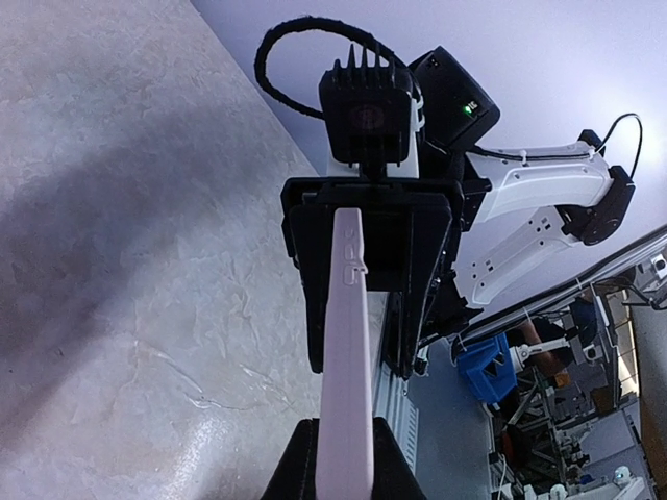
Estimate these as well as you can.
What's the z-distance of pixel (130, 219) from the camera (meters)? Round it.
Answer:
0.27
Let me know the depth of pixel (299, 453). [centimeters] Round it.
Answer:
7
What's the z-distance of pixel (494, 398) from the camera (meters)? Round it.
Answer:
0.82
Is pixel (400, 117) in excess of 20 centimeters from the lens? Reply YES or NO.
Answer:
NO
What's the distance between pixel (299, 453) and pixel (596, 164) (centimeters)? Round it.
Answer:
40
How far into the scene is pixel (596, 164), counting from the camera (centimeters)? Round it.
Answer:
31
